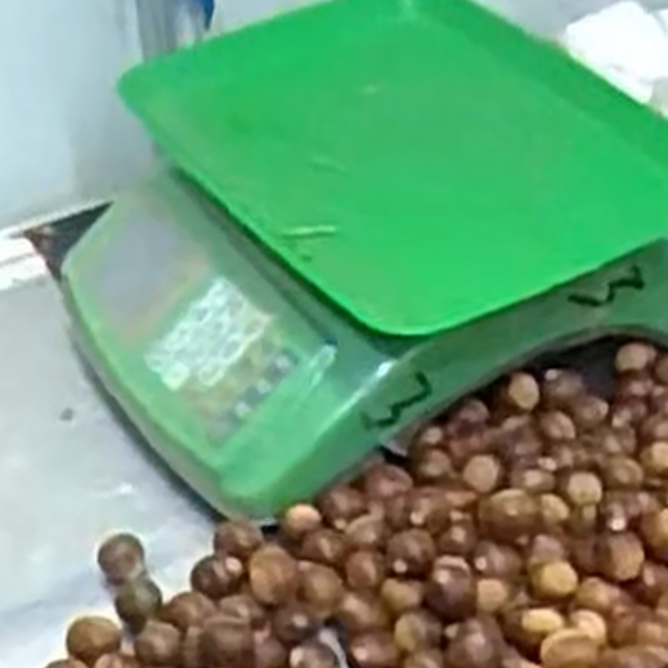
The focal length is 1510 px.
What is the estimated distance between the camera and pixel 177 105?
2.857ft

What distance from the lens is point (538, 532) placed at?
0.694m

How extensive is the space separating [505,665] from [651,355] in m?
0.243

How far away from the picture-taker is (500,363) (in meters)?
0.743

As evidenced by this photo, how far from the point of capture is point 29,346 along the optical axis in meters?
0.840

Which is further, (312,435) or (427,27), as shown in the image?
(427,27)

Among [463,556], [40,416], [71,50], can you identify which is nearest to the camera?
[463,556]

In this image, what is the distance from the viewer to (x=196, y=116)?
85.6cm

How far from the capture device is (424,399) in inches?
29.00

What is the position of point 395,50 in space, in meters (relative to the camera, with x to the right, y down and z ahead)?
(0.034, -0.155, 0.843)

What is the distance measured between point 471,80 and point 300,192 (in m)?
0.110

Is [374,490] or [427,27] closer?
[374,490]

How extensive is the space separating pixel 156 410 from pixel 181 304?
5.8cm

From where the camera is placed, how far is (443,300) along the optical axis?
794mm

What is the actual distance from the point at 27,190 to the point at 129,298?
0.223 meters

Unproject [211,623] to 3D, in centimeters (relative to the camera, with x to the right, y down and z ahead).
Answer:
(-5.3, 12.6, 65.3)

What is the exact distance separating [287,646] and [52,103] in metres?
0.458

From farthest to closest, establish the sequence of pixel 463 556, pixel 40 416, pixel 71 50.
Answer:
pixel 71 50 > pixel 40 416 > pixel 463 556

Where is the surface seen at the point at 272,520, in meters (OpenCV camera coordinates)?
(-0.030, 0.090, 0.724)

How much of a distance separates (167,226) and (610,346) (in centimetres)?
24.6

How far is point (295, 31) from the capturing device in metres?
0.875

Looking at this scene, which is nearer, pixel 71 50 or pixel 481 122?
pixel 481 122

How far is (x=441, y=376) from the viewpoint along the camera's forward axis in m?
0.730
